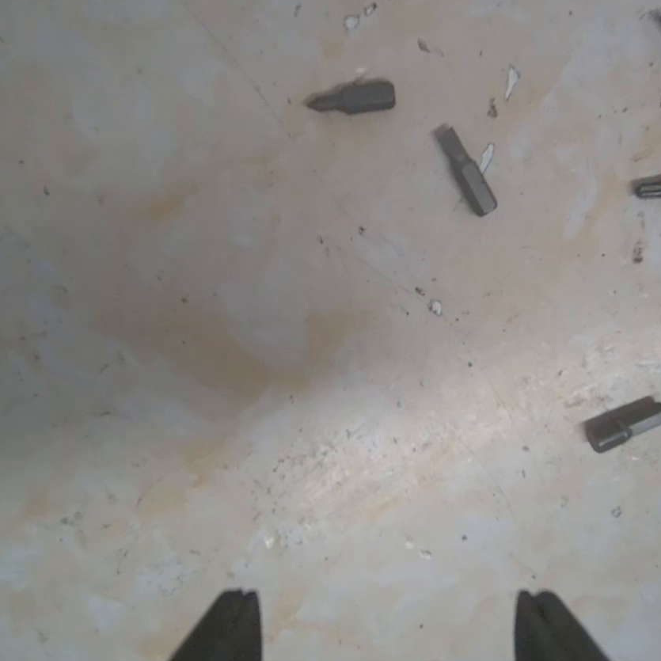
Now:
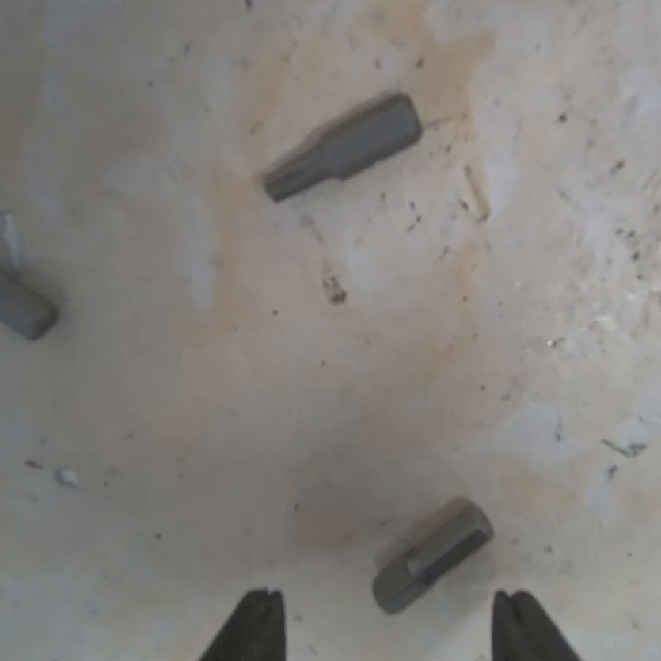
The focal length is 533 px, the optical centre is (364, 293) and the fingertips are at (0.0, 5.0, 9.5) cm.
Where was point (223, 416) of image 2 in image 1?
[547, 303]
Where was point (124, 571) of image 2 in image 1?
[435, 382]
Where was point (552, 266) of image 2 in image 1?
out of view
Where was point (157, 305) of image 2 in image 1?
[545, 226]
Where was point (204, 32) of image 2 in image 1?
[636, 106]
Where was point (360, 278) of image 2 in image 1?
[652, 254]
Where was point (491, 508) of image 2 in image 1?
out of view
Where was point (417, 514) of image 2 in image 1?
[623, 399]
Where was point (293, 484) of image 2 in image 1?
[564, 358]
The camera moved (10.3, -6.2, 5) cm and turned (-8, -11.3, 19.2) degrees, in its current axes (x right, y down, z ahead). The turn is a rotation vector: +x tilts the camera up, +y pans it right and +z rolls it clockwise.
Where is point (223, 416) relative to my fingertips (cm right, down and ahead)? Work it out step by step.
Same point in image 1: (547, 303)
Lens distortion: small
Without the rotation = (547, 303) rotated by (8, 11.3, -19.2) degrees = (656, 140)
Shift in x = 656 - 223 = 433 px
Pixels from centre = 656 - 364 = 292 px
Depth = (focal length * move right - pixels from centre * move ahead) / shift = (533 * 10.3 - 292 * 5) / 433 = (5489.9 - 1460) / 433 = 4029.9 / 433 = 9.3 cm
Right of the camera ≈ -2.5 cm
Down from the camera ≈ 2.0 cm
From the fingertips = (right, down, depth) - fingertips = (-2.5, 2.0, 9.3) - (0.0, 5.0, 9.5) = (-2.5, -3.0, -0.2) cm
Would the fingertips close on that exact spot? no
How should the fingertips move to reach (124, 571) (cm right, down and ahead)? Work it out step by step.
Same point in image 1: (435, 382)
Lens distortion: small
Without the rotation = (435, 382) rotated by (8, 11.3, -19.2) degrees = (558, 263)
Shift in x = 558 - 124 = 434 px
Pixels from centre = 558 - 364 = 194 px
Depth = (focal length * move right - pixels from centre * move ahead) / shift = (533 * 10.3 - 194 * 5) / 434 = (5489.9 - 970) / 434 = 4519.9 / 434 = 10.4 cm
Right of the camera ≈ -4.7 cm
Down from the camera ≈ 5.1 cm
From the fingertips = (right, down, depth) - fingertips = (-4.7, 5.1, 10.4) - (0.0, 5.0, 9.5) = (-4.7, 0.1, 0.9) cm
Would the fingertips close on that exact spot? maybe
